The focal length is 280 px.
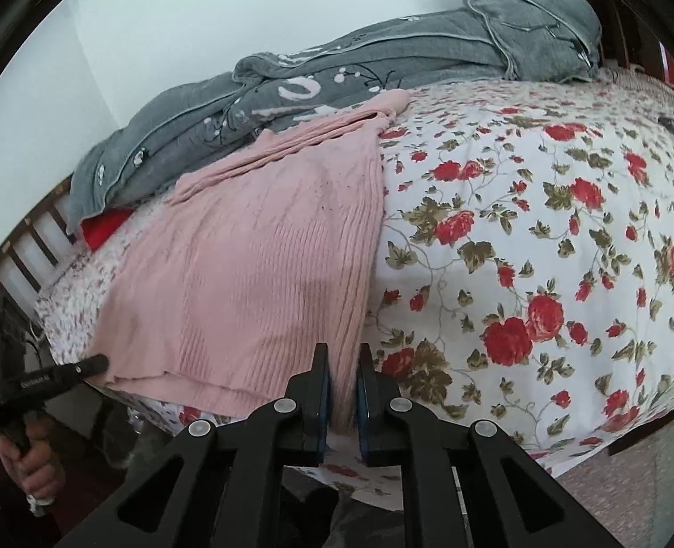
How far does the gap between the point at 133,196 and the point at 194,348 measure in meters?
0.893

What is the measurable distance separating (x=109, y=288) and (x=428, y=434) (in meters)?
0.409

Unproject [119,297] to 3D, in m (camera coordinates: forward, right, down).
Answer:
(0.234, -0.240, 0.024)

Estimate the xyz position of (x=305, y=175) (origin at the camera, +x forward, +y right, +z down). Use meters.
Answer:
(0.205, -0.024, -0.076)

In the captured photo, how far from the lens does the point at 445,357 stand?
0.107 metres

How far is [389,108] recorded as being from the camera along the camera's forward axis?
276 millimetres

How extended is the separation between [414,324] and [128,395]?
0.245 metres

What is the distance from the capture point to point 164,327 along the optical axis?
175mm

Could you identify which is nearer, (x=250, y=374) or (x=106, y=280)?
(x=250, y=374)

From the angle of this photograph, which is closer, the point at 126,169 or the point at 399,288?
the point at 399,288

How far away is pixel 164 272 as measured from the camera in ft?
0.693

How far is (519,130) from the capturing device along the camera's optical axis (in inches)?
5.48

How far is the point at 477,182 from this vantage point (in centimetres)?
13.1

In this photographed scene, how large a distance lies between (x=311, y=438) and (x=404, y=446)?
0.091 feet

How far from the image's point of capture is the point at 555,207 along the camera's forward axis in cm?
10.5

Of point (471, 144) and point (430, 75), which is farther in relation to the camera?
point (430, 75)

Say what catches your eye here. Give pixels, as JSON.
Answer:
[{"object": "slatted headboard", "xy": [26, 254]}]

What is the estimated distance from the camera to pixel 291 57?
615mm
